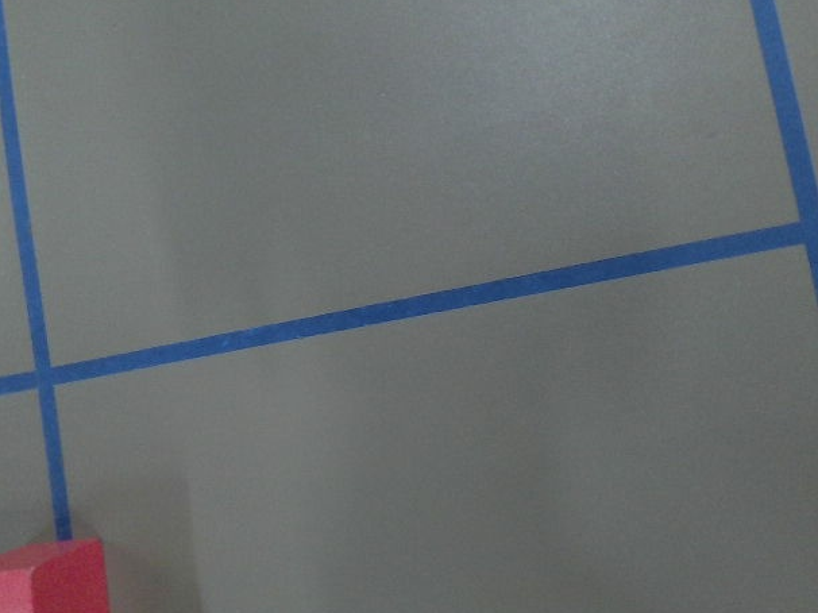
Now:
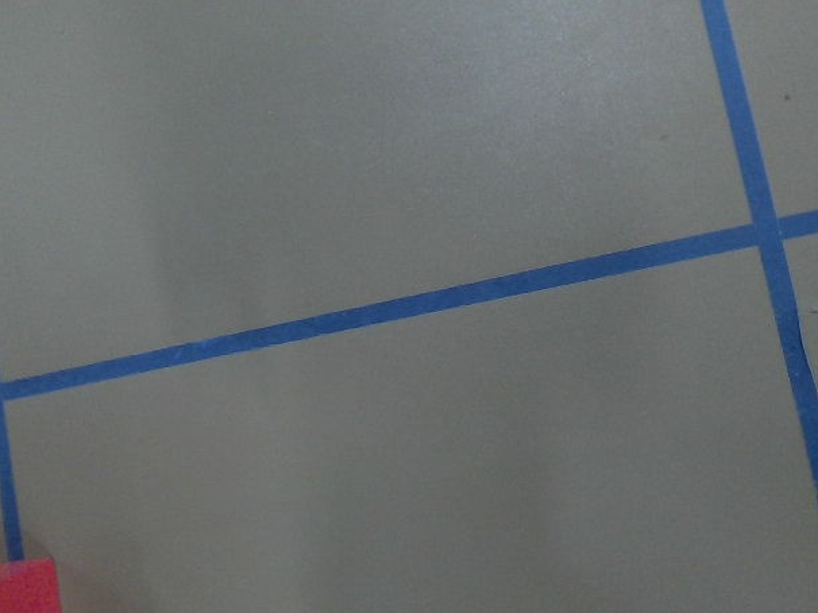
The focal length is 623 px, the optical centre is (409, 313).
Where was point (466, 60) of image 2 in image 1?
[514, 56]
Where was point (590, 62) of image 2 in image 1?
[638, 60]
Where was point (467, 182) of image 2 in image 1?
[513, 177]
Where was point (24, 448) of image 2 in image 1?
[74, 431]
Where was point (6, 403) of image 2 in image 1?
[55, 386]
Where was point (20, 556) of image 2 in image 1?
[69, 536]
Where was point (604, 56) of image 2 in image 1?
[652, 53]
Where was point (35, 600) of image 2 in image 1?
[84, 578]
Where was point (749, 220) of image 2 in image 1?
[796, 218]
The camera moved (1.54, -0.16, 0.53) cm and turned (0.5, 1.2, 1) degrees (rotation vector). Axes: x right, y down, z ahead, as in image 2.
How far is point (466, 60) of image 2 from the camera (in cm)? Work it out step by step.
In image 1: (514, 56)
Lens distortion: small
Corrected for the turn = (514, 56) rotated by (-0.5, -1.2, -1) degrees = (496, 61)
Shift in x = 496 - 466 = 30 px
Pixels from centre = 496 - 409 = 87 px
Depth = (focal length * move right - pixels from centre * move ahead) / shift = (623 * 1.54 - 87 * 0.53) / 30 = (959.42 - 46.11) / 30 = 913.31 / 30 = 30.4 cm
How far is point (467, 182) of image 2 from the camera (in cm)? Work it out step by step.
In image 1: (513, 177)
Lens distortion: small
Corrected for the turn = (513, 177) rotated by (-0.5, -1.2, -1) degrees = (497, 181)
Shift in x = 497 - 467 = 30 px
Pixels from centre = 497 - 409 = 88 px
Depth = (focal length * move right - pixels from centre * move ahead) / shift = (623 * 1.54 - 88 * 0.53) / 30 = (959.42 - 46.64) / 30 = 912.78 / 30 = 30.4 cm
